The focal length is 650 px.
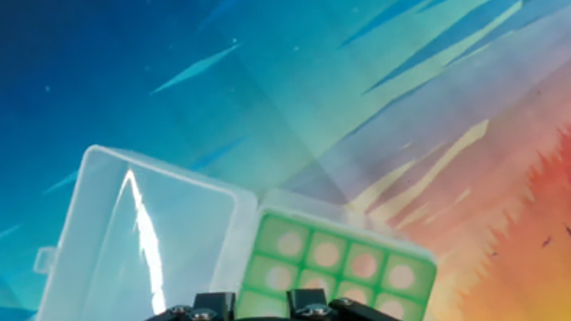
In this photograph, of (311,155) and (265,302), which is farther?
(311,155)

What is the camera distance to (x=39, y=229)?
1.415ft

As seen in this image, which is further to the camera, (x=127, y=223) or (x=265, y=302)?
(x=127, y=223)

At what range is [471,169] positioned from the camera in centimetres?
43.7

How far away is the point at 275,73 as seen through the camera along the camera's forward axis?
1.407 ft

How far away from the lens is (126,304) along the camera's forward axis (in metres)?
0.426

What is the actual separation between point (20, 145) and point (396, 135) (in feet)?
0.816

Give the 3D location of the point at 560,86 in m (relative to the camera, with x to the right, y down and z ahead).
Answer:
(0.180, -0.049, 0.434)

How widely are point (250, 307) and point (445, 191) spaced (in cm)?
18.9

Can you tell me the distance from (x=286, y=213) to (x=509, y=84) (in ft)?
0.693

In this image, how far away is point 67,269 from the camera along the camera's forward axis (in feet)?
1.196

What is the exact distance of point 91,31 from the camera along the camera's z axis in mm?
424

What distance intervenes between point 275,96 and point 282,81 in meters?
0.011

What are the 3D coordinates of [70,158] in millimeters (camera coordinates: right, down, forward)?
(-143, -1, 430)

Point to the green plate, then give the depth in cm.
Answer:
(340, 269), 30.2 cm

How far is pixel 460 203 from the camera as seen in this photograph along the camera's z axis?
1.438ft

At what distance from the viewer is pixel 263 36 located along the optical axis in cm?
42.7
